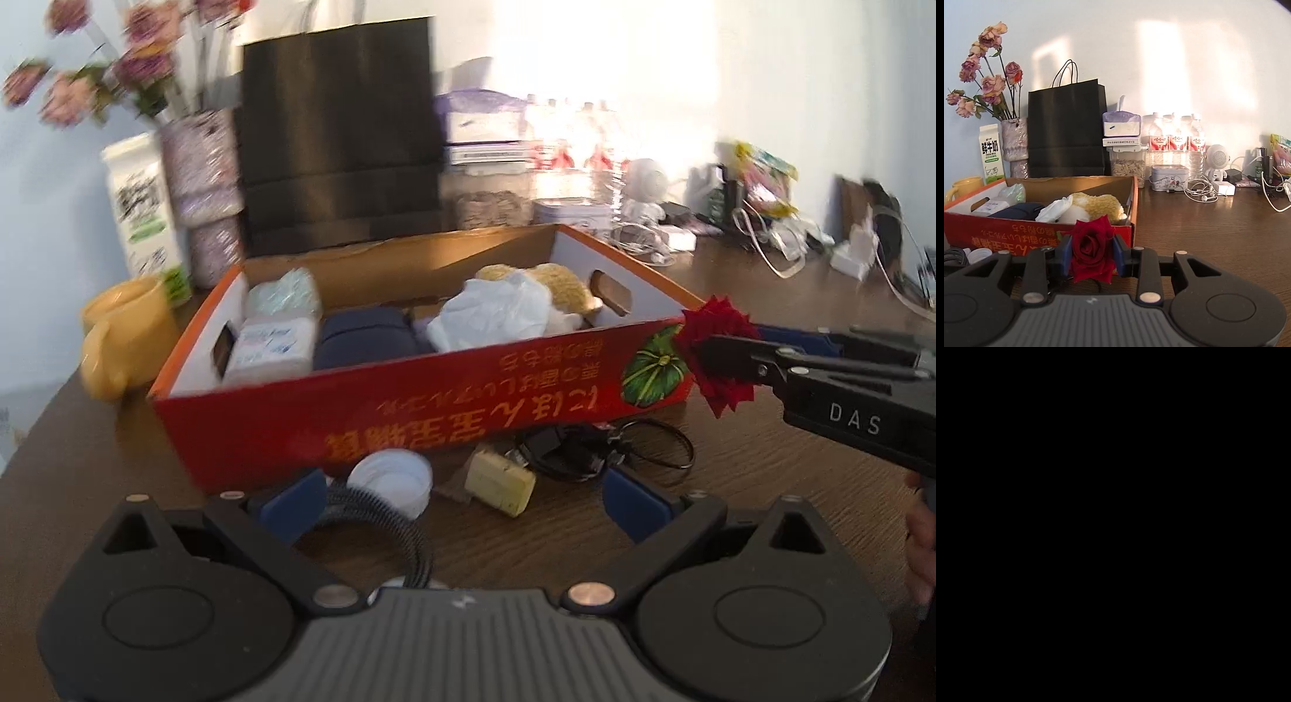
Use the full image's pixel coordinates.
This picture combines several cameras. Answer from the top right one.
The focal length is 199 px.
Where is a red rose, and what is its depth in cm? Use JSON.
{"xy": [1092, 251], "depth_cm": 13.5}
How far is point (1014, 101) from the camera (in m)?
0.56
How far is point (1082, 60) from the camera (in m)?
0.59
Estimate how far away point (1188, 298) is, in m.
0.05
